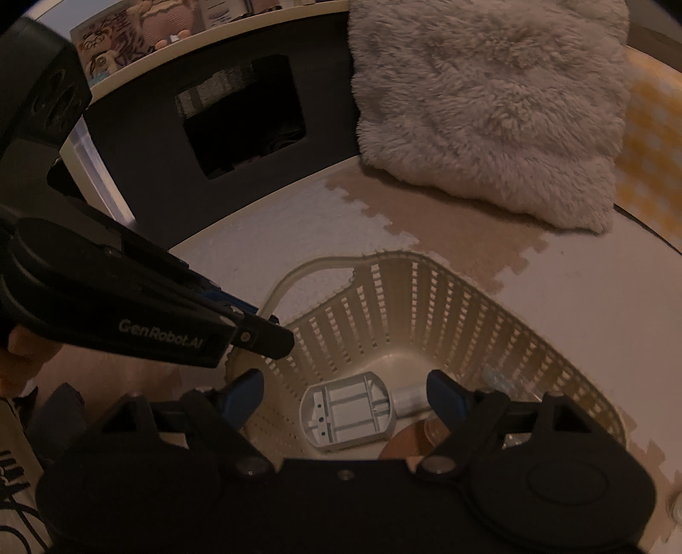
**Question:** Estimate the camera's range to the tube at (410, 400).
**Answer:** ~203 millimeters.

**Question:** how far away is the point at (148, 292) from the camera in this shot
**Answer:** ~88 millimeters.

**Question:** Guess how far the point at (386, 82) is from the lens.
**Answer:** ~318 millimeters.

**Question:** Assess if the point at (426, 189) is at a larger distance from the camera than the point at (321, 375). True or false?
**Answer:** True.

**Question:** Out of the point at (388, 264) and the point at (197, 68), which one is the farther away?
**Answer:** The point at (197, 68).

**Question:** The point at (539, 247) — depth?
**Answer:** ~301 millimeters.

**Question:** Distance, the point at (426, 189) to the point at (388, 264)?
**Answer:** ~250 millimeters.

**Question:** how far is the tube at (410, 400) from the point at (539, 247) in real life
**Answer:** ~231 millimeters.

